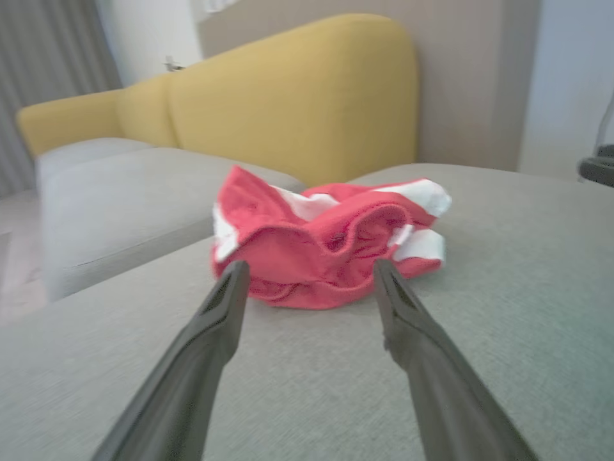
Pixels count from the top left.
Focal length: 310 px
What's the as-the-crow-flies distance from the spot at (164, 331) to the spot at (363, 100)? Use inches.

Roughly 25.4 in in a straight line.

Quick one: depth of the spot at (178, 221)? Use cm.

59.7 cm from the camera.

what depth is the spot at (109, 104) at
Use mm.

It's roughly 2355 mm from the lens.

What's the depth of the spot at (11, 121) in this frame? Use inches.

Roughly 103.4 in from the viewpoint.

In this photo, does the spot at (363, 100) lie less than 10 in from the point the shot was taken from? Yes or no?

No

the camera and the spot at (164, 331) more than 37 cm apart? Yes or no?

No

